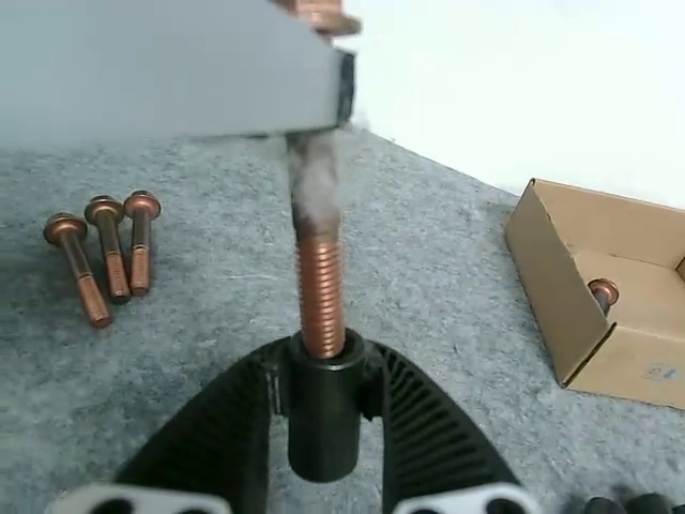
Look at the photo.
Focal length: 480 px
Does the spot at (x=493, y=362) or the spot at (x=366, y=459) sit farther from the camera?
spot at (x=493, y=362)
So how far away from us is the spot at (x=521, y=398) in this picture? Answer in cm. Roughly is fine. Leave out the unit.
26
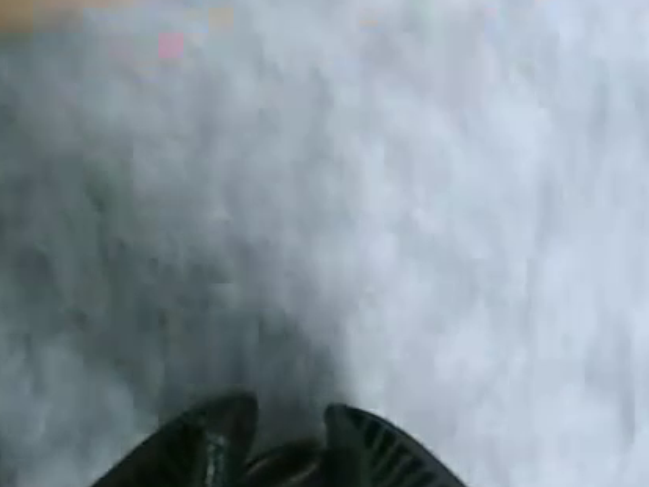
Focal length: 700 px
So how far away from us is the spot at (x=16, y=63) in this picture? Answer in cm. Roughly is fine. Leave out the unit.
11
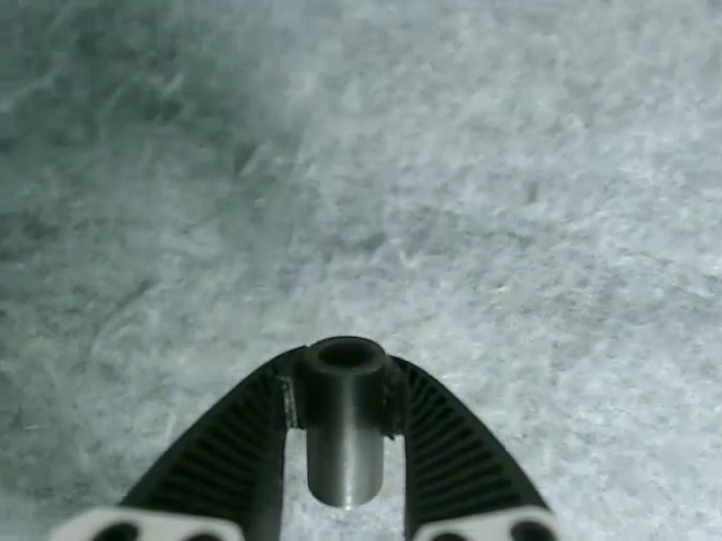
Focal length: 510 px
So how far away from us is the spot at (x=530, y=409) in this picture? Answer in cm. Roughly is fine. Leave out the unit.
21
